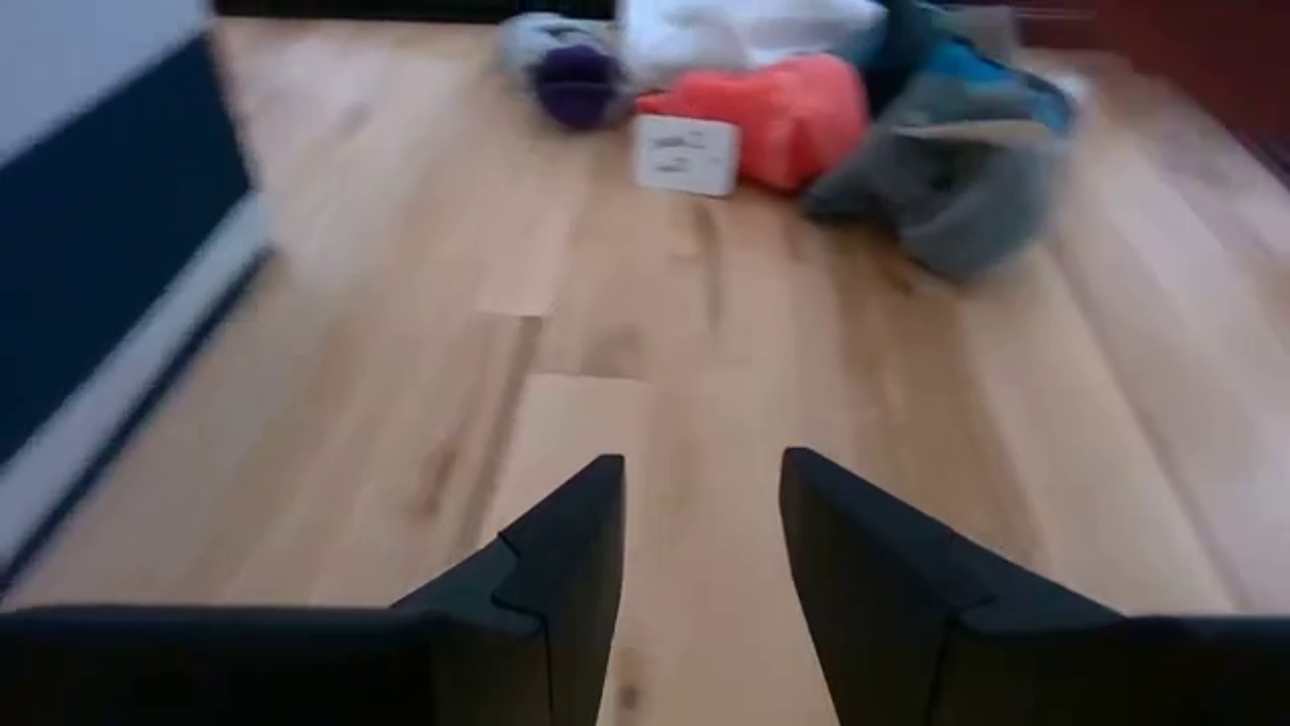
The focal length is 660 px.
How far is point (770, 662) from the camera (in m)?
0.178
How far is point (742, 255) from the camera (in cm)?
30.1
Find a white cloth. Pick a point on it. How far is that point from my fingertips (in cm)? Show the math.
Where the fingertips would meet: pixel (710, 483), depth ≈ 11.0 cm
White cloth: pixel (682, 33), depth ≈ 36.5 cm
Forward = object depth - fingertip depth = 36.5 - 11.0 = 25.5 cm
Right of the fingertips ≈ 0.8 cm
Down from the fingertips ≈ -20.8 cm
Distance = sqrt(forward^2 + right^2 + down^2) = sqrt(25.5^2 + 0.8^2 + (-20.8)^2) = 32.9 cm
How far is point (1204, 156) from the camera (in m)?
0.367
